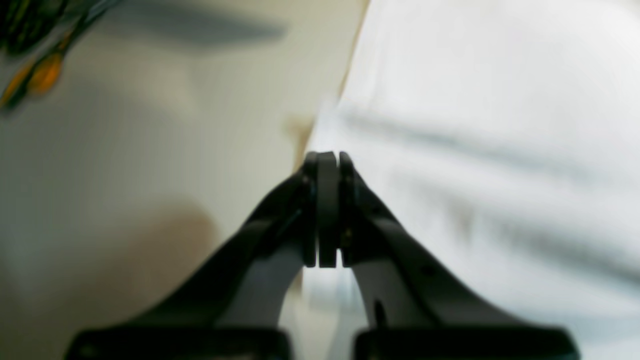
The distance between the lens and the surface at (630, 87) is 274 millimetres.
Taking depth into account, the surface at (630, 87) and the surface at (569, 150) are 134 millimetres apart.
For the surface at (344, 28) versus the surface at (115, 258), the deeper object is the surface at (344, 28).
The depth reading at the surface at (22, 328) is 185 millimetres.
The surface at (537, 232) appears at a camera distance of 190 millimetres.
